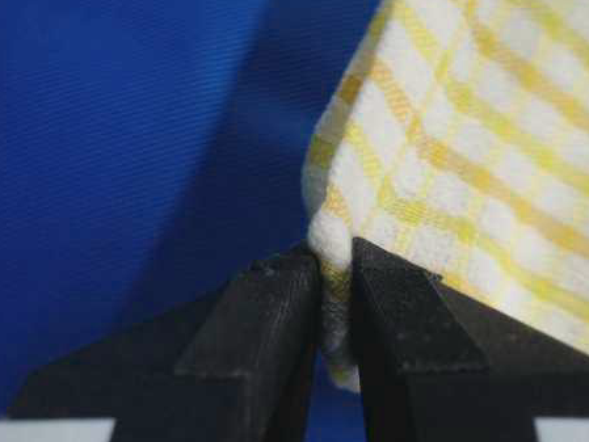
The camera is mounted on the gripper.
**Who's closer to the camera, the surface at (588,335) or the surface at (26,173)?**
The surface at (588,335) is the nearer one.

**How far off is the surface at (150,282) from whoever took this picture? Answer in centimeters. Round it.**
15 cm, roughly.

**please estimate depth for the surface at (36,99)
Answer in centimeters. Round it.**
About 20 cm.

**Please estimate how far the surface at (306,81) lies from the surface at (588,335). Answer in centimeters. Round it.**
They're about 10 cm apart.

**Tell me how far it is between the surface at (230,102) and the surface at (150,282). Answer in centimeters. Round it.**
Around 6 cm.

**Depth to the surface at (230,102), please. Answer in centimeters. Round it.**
19 cm from the camera.

